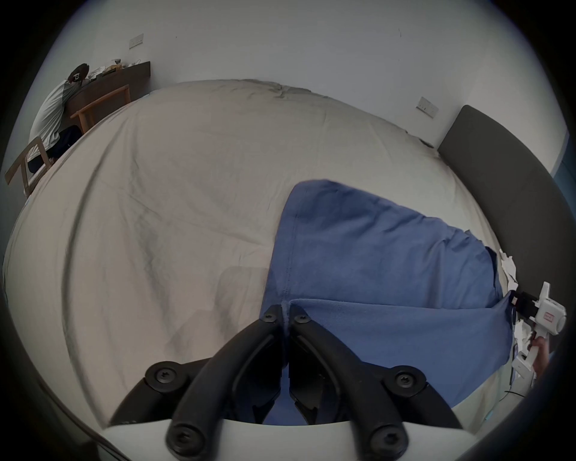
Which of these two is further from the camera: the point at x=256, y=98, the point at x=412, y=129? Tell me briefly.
The point at x=412, y=129.
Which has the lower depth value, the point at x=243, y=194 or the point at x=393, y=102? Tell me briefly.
That would be the point at x=243, y=194.
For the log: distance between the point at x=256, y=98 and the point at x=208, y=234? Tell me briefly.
Around 23.4 inches.
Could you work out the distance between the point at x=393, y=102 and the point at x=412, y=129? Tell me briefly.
It comes to 9.7 inches.
